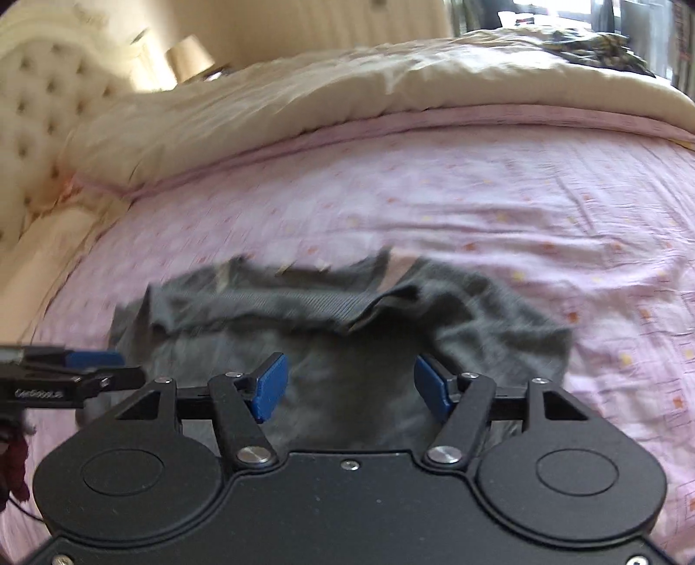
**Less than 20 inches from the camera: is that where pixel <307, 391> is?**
yep

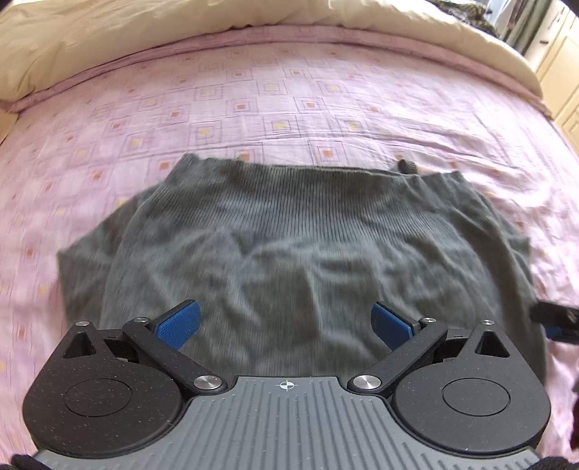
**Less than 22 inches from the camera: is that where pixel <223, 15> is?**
yep

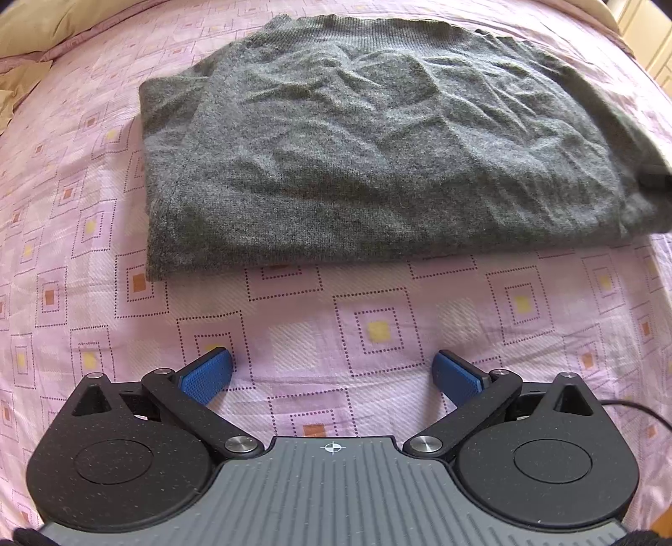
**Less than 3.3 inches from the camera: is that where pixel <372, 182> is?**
nope

